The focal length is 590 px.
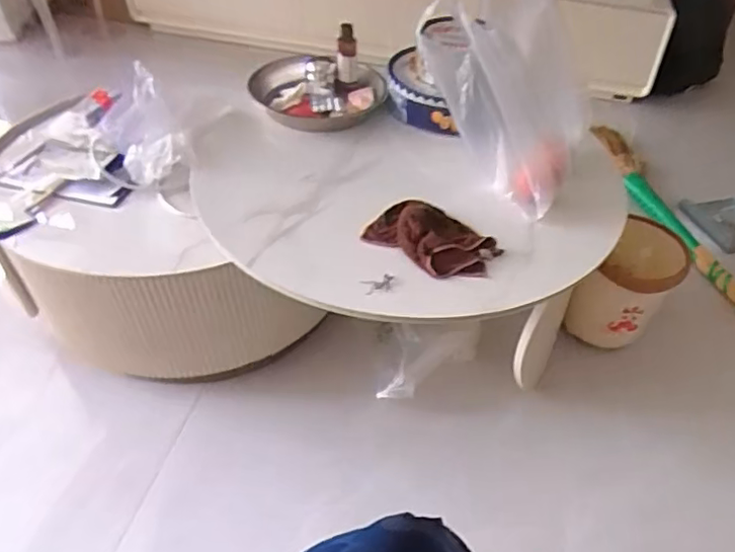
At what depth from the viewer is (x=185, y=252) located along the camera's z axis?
1073 millimetres

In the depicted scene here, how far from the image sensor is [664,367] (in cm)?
145.5

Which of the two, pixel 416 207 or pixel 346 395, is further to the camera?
pixel 346 395

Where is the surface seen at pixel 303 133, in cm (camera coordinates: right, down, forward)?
(-11.9, -27.7, 120.6)

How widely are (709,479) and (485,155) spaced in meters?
0.76

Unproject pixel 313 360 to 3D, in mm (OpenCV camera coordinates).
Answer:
(-108, 179, 1270)

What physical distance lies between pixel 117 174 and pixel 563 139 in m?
0.84

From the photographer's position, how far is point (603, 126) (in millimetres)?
2191

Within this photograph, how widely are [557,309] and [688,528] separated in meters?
0.48

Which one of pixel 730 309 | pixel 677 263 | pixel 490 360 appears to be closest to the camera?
pixel 677 263

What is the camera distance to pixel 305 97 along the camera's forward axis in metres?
1.24

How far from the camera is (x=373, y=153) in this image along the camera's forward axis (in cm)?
116.1

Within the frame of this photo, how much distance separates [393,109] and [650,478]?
0.91 meters

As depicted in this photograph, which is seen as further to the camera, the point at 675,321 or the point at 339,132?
the point at 675,321

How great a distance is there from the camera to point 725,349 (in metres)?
1.41

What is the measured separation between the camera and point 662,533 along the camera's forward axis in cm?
101.5

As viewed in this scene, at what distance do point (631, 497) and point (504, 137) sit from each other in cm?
72.6

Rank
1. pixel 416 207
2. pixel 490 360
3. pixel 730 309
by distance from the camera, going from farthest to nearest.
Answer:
1. pixel 730 309
2. pixel 490 360
3. pixel 416 207

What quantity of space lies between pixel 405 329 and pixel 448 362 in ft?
0.44

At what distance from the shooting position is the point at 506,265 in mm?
927

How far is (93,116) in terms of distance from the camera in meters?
1.20

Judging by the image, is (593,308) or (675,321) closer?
(593,308)

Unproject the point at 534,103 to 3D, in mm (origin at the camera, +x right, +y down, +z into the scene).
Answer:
(305, -312, 1062)
